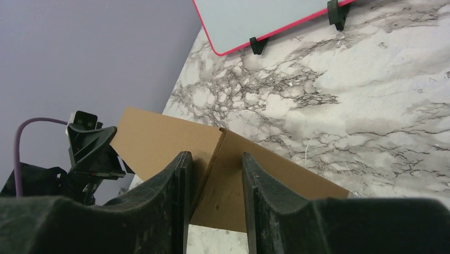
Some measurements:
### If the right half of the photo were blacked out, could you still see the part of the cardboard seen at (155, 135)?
yes

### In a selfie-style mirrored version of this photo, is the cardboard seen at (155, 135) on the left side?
no

